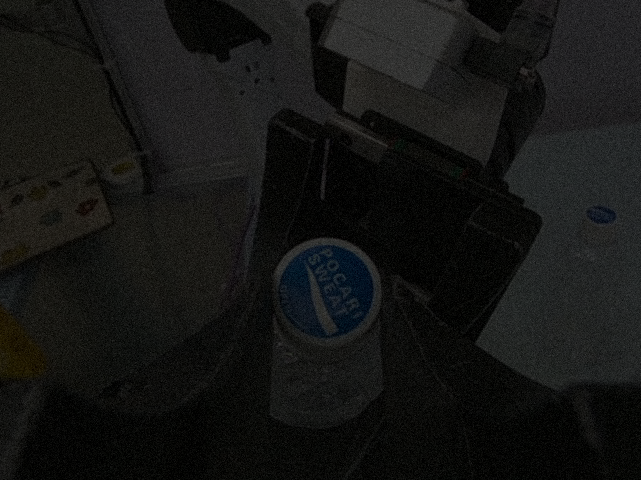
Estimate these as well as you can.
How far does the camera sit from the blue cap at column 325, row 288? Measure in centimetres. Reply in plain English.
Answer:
The estimated depth of the blue cap at column 325, row 288 from the camera is 13.8 centimetres.
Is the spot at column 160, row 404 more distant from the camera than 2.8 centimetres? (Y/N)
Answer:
Y.
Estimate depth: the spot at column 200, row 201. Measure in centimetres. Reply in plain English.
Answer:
The spot at column 200, row 201 is at a depth of 89.6 centimetres.
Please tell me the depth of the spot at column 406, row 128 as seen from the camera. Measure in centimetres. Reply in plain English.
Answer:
The spot at column 406, row 128 lies at roughly 19.8 centimetres from the camera.
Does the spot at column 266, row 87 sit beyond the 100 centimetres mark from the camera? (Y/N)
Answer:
N.
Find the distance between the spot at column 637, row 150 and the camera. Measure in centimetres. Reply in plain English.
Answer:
Judging by eye, the spot at column 637, row 150 is 84.0 centimetres from the camera.
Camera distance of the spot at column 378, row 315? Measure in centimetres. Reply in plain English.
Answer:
The camera sees the spot at column 378, row 315 at a depth of 13.8 centimetres.
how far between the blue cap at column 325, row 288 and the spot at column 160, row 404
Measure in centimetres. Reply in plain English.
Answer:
A string stretched from the blue cap at column 325, row 288 to the spot at column 160, row 404 would measure 7.6 centimetres.
